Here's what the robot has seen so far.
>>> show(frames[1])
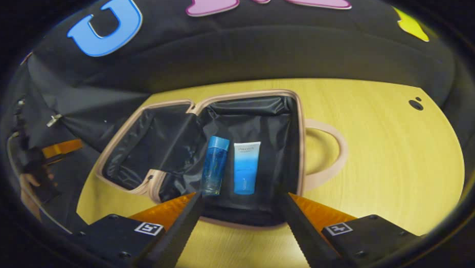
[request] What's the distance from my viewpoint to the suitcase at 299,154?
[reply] I'd say 20.1 centimeters.
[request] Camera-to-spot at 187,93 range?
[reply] It's roughly 56.5 centimeters from the lens.
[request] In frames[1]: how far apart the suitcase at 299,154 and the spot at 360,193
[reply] 15.6 centimeters
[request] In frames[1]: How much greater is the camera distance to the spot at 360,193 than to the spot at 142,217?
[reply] Roughly 10.2 centimeters farther from the camera.
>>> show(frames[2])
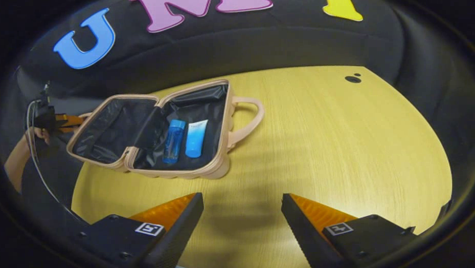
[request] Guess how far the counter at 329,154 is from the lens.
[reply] It's roughly 25.2 centimeters from the lens.
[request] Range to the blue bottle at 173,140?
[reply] Estimated at 35.8 centimeters.
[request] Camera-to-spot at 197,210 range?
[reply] About 12.6 centimeters.
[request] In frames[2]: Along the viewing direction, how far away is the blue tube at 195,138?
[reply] 34.5 centimeters.
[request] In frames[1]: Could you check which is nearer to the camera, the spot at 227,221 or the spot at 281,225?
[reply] The spot at 281,225, by the look of it.
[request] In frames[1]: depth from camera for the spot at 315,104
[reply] The spot at 315,104 sits about 35.6 centimeters away.
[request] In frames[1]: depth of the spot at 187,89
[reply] Somewhere near 58.4 centimeters.
